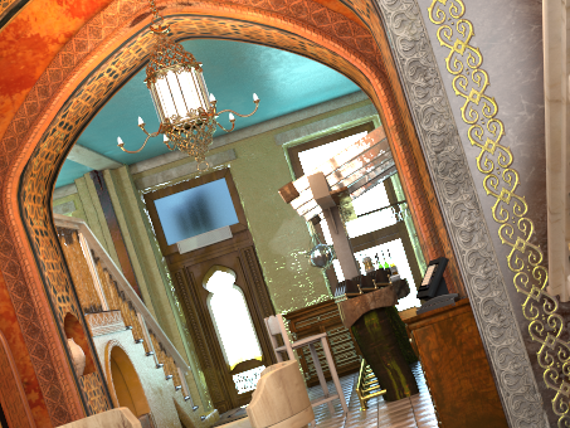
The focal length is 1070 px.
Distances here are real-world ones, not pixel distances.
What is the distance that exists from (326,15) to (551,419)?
4984mm

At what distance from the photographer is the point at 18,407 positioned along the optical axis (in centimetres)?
1043

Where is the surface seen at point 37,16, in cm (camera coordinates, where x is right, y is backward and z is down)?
(-228, -1051, -179)

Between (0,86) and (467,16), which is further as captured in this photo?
(0,86)

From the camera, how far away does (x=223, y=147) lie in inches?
722

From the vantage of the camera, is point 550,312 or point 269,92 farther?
point 269,92

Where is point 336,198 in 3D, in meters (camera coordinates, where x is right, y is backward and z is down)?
(0.58, -11.83, -0.16)

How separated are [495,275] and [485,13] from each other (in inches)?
68.2

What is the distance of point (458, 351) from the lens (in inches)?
278

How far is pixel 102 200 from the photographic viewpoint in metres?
17.8

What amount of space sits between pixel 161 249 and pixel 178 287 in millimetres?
691

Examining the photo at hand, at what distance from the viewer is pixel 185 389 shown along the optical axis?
15795 mm

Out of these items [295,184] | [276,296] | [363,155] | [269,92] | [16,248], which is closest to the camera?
[16,248]

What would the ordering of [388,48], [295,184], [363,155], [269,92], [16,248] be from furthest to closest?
[269,92]
[363,155]
[295,184]
[16,248]
[388,48]

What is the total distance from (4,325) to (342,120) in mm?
8795

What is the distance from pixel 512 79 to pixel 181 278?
1195cm

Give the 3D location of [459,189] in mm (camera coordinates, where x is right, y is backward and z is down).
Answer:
(1144, -6960, -160)

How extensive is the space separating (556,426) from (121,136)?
10.2 metres

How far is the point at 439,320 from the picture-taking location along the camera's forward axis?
7.09m

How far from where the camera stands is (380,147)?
12.9 meters

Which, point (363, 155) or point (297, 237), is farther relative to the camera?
point (297, 237)

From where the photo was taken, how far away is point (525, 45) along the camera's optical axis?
278 inches

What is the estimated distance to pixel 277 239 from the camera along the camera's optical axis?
1817cm
